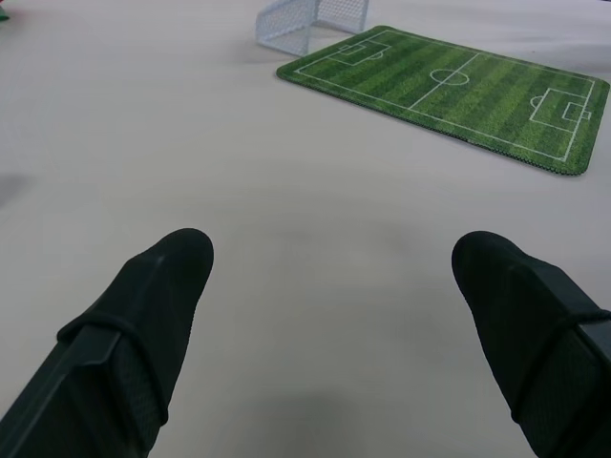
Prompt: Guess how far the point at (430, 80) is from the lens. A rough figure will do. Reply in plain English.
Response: It's 12 in away.

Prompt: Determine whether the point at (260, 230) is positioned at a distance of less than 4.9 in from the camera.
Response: No.

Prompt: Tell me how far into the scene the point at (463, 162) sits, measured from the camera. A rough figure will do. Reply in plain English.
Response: About 8 in.

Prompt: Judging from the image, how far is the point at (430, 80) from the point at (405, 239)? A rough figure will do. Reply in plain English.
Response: It's about 8 in.

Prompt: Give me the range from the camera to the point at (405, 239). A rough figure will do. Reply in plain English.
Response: Maybe 6 in.

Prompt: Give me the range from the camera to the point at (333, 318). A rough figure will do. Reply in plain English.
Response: That's 5 in.

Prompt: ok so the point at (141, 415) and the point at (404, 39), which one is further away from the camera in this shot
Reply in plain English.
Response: The point at (404, 39).

